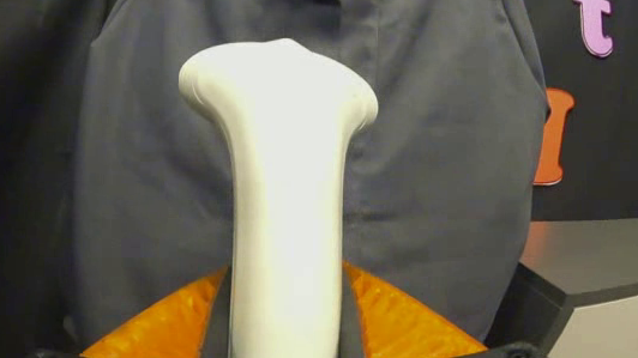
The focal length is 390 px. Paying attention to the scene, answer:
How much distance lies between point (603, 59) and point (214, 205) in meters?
1.381

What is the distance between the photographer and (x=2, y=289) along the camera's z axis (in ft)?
2.215

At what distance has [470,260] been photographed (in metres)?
0.323

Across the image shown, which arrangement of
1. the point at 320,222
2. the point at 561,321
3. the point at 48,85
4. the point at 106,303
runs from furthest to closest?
the point at 48,85 → the point at 106,303 → the point at 561,321 → the point at 320,222

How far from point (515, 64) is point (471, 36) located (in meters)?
0.055

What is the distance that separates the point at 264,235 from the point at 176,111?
0.778ft

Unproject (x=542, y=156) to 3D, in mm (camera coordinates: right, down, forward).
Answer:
(697, -50, 1087)

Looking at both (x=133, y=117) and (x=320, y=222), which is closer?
(x=320, y=222)

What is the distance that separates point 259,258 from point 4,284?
0.951 m

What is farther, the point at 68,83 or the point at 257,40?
the point at 68,83

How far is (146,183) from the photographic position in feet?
1.038

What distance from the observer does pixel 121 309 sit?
0.315 metres

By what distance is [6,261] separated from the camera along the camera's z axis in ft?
2.307

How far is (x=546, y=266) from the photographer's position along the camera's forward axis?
33.7cm

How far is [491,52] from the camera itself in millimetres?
331

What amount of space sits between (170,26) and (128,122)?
0.366 feet

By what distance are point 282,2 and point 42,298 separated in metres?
1.038

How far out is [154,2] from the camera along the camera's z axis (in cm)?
32.4

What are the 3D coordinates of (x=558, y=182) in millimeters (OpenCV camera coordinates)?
(765, 49, 1101)

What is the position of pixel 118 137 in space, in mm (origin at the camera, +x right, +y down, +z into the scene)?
(-176, -37, 313)

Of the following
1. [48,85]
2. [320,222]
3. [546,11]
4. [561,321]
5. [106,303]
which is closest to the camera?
[320,222]

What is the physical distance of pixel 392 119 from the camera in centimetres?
32.7

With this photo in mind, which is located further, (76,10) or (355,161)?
(76,10)
